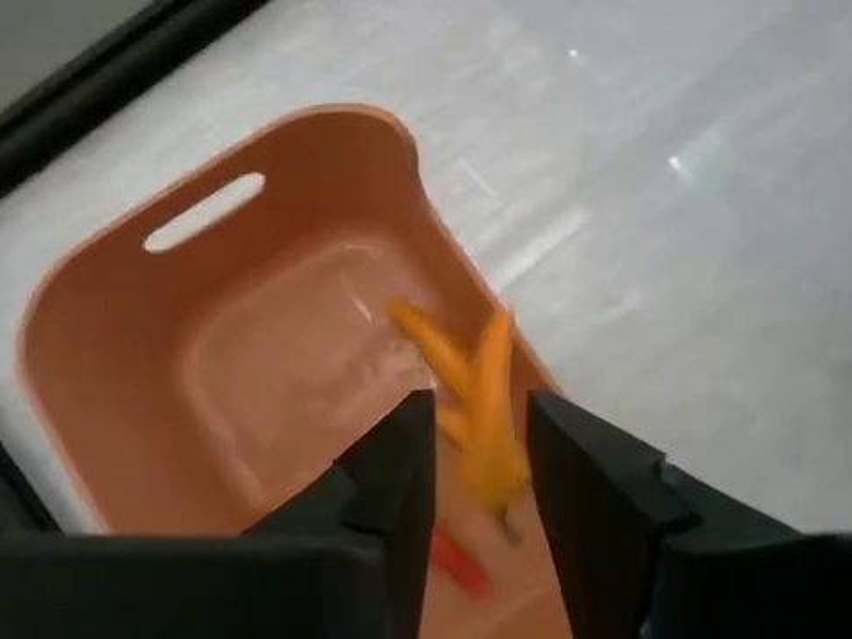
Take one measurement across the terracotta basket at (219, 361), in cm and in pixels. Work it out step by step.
Actual span ≈ 14.4 cm
Opposite edges: (62, 454), (431, 207)
Span in the image = √((431 - 62)² + (454 - 207)²) = 444 px
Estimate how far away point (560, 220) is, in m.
0.26
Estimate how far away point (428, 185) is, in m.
0.27
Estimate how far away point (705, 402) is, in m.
0.25
